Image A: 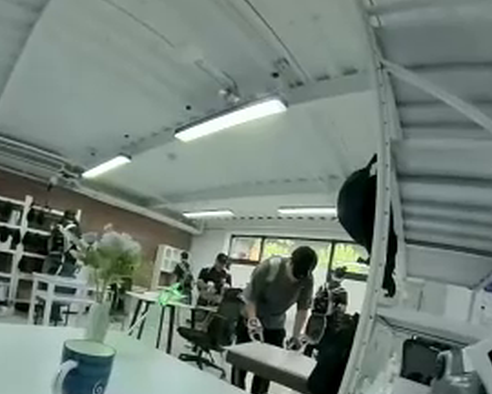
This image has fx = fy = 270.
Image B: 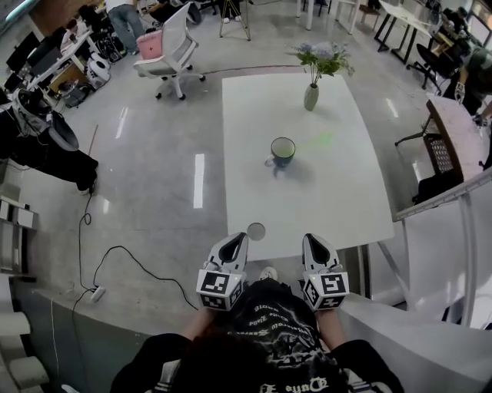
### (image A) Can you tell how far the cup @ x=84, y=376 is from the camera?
Roughly 0.32 m

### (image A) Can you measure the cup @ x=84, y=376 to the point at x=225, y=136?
Roughly 4.55 m

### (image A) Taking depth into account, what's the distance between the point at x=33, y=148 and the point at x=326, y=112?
Roughly 4.99 m

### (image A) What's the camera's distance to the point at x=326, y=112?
Roughly 3.91 m

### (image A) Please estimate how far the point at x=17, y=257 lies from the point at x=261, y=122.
Roughly 5.04 m

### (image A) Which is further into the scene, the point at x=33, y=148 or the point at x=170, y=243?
The point at x=170, y=243

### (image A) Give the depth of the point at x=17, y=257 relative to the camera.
Roughly 4.12 m

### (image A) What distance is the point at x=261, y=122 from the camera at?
Roughly 4.31 m

